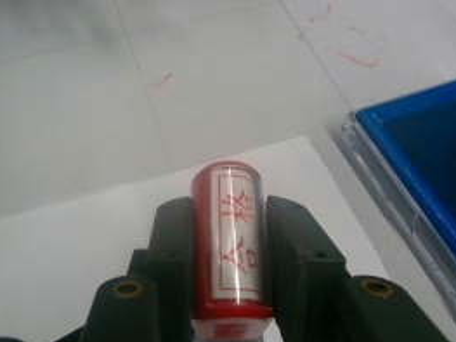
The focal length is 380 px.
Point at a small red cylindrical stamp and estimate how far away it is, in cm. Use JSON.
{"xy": [233, 311], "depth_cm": 8.3}
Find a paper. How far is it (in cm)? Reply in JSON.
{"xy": [51, 250], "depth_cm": 14.7}
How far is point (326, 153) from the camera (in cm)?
17.1
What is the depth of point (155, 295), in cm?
6.9
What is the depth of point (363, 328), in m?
0.062
